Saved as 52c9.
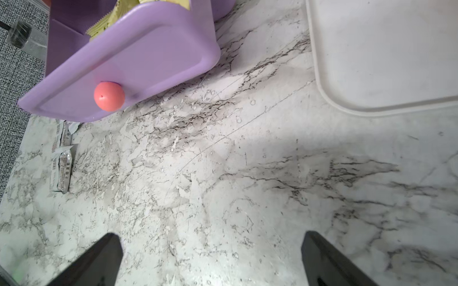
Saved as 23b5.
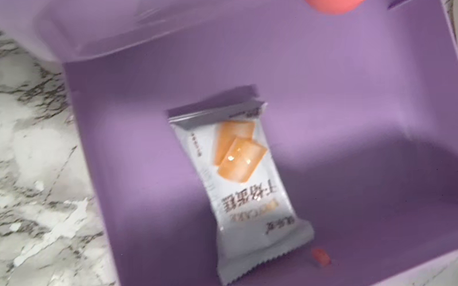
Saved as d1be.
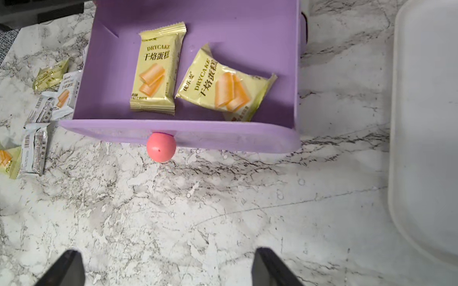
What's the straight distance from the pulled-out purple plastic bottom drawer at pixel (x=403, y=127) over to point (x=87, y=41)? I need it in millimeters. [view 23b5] 207 millimetres
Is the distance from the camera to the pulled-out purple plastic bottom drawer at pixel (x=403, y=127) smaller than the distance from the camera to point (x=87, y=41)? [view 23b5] no
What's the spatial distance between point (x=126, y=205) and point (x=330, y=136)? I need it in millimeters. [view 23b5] 127 millimetres
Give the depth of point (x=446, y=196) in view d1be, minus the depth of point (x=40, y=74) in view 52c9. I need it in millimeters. -367 millimetres
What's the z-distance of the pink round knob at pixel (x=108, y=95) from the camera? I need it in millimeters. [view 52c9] 147 millimetres
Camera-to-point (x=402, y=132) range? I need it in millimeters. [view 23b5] 253 millimetres
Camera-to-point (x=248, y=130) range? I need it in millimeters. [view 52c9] 201 millimetres
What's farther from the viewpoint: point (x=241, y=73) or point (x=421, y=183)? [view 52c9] point (x=241, y=73)
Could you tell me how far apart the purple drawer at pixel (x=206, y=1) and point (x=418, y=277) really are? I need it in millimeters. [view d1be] 265 millimetres
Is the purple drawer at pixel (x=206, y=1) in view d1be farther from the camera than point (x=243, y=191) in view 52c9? yes
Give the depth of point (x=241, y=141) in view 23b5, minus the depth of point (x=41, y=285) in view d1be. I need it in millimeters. 140 millimetres
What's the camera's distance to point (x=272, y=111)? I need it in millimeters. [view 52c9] 194 millimetres
